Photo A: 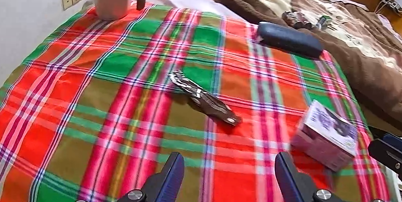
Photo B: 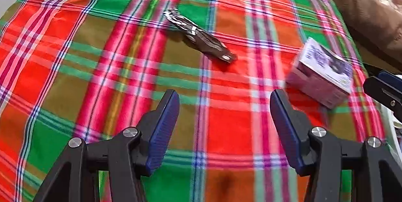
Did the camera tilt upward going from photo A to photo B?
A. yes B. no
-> B
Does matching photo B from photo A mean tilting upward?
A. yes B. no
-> B
